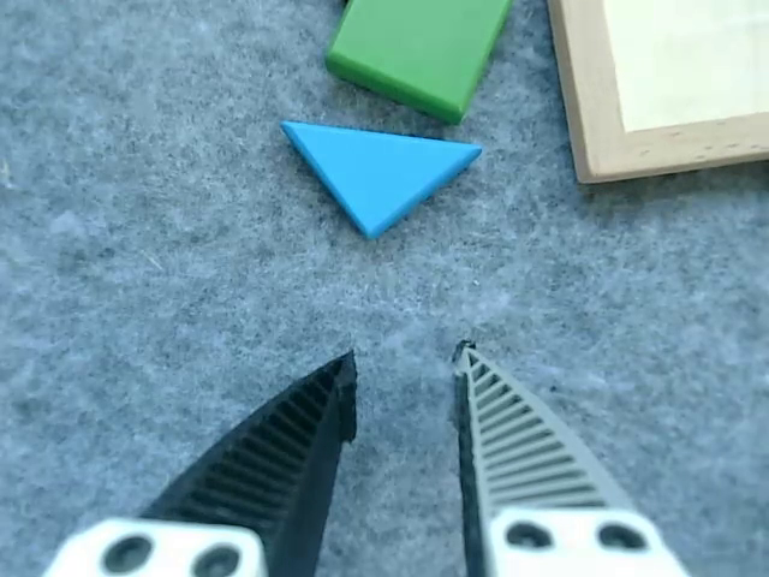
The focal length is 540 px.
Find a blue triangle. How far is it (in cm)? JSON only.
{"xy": [379, 174], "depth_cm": 12.2}
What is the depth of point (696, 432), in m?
0.126
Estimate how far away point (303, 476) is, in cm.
9.0
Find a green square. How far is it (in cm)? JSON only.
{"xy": [421, 41], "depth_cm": 12.2}
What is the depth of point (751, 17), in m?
0.125
